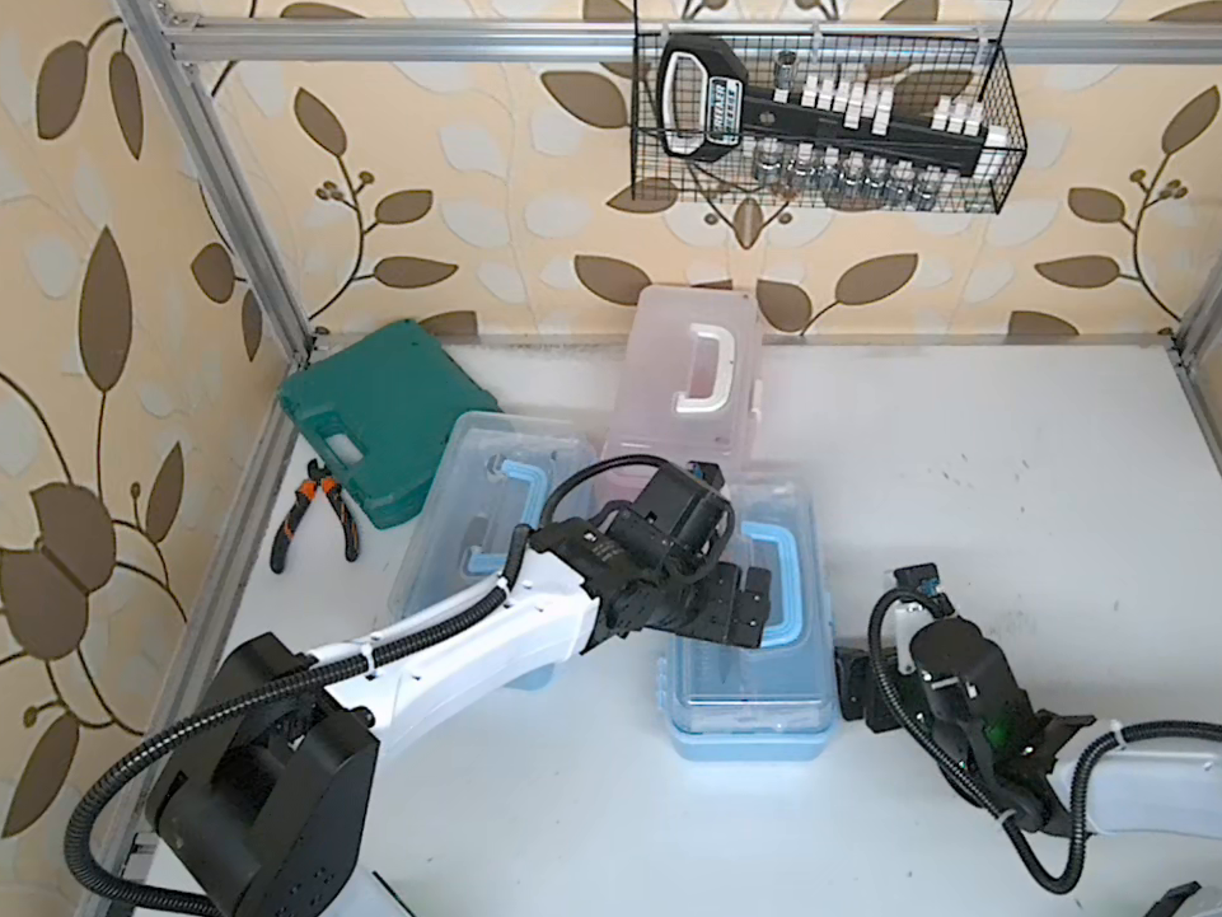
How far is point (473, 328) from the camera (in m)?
1.26
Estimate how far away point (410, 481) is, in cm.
102.3
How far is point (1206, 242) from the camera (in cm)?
114.0
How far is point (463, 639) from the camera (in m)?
0.52
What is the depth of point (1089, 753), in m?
0.61
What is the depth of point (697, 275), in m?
1.19
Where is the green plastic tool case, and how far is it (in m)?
(397, 396), 1.112 m
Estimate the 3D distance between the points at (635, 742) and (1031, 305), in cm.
74.3
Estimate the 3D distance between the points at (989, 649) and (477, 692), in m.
0.38
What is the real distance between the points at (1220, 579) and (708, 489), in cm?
65.7
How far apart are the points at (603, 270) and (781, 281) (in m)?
0.23
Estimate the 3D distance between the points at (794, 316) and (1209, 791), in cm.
81.3
